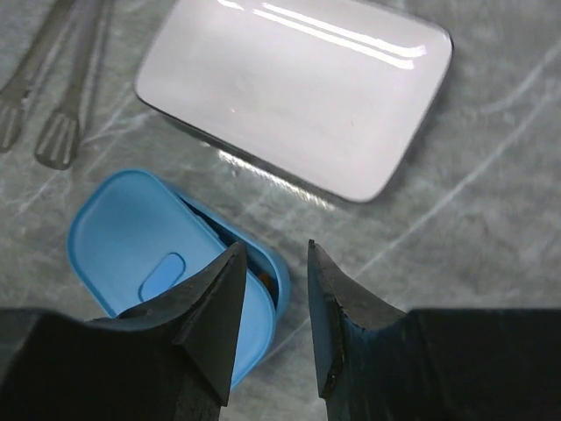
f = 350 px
How far to go forward till I'm level with the blue lid near (137, 241)? I need it in millimeters.
71 millimeters

How far to go forward till I'm level with the white plate near (320, 87)? I need it in millimeters.
188 millimeters

Lateral shift needed to align the end effector with the blue lid near (137, 241)? I need it in millimeters.
Left by 114 millimeters

Determine whether the gripper is lined up with the white plate near (320, 87) to a tolerance of 30 millimeters.
No

